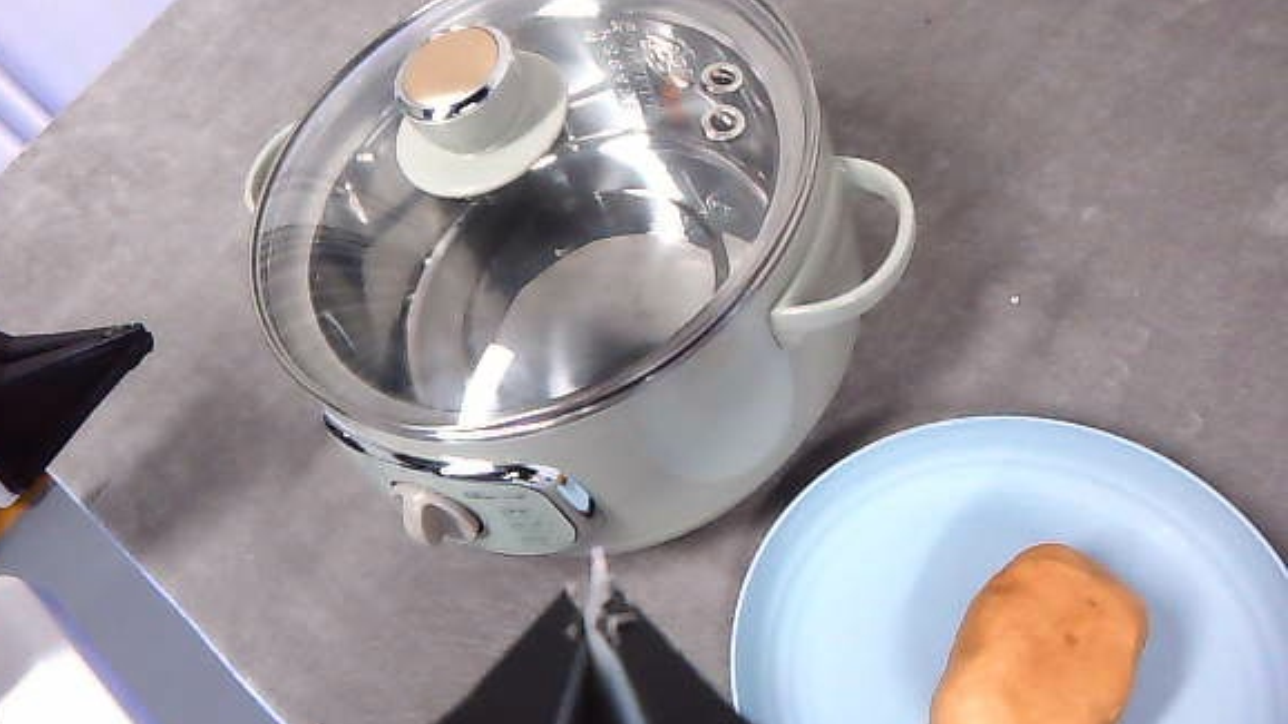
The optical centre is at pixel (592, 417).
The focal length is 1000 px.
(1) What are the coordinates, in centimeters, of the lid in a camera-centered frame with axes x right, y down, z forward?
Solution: (-9.1, -7.7, 49.9)
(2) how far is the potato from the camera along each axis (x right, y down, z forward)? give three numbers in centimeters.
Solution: (14.3, 9.0, 32.8)
